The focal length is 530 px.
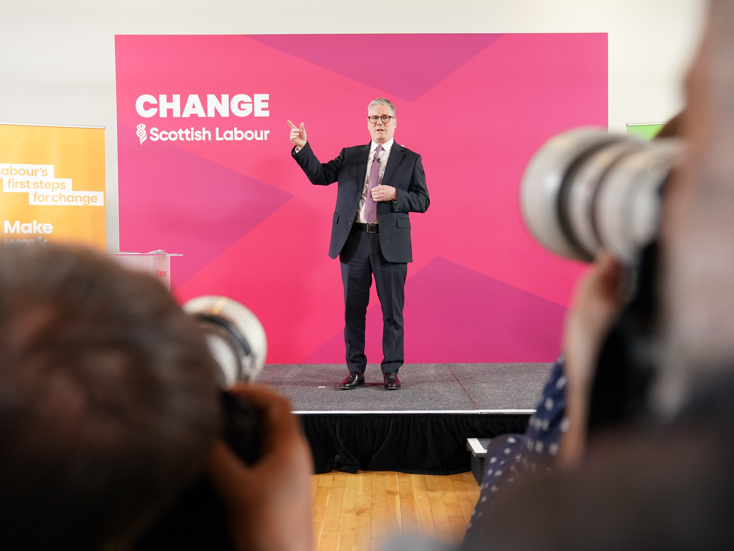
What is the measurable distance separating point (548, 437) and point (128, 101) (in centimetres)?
388

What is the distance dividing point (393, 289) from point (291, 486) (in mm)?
2724

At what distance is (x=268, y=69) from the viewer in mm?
3634

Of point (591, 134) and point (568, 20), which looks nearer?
point (591, 134)

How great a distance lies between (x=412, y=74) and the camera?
3642 mm

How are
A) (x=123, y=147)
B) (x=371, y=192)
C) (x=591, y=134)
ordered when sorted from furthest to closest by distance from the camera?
(x=123, y=147), (x=371, y=192), (x=591, y=134)

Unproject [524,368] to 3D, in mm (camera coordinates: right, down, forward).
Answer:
(1033, 609, 3468)

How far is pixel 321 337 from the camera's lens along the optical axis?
12.2 feet

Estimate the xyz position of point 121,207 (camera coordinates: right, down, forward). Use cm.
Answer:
(-166, -46, 361)

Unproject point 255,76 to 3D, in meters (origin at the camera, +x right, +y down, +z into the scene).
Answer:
(-0.76, -1.36, 3.63)

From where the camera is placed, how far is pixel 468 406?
8.51 feet

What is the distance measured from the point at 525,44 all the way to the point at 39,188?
10.8 feet

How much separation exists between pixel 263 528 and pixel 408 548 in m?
0.12

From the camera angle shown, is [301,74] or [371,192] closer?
[371,192]

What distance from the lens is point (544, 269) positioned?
3695 millimetres

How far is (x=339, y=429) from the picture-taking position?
99.5 inches

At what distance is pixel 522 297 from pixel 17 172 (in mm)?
3346

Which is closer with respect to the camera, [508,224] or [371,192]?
[371,192]

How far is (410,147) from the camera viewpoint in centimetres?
367

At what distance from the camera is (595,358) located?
0.24 meters

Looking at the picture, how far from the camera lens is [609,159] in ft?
0.94

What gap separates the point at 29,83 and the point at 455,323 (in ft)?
11.3

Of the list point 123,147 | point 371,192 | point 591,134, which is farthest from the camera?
point 123,147
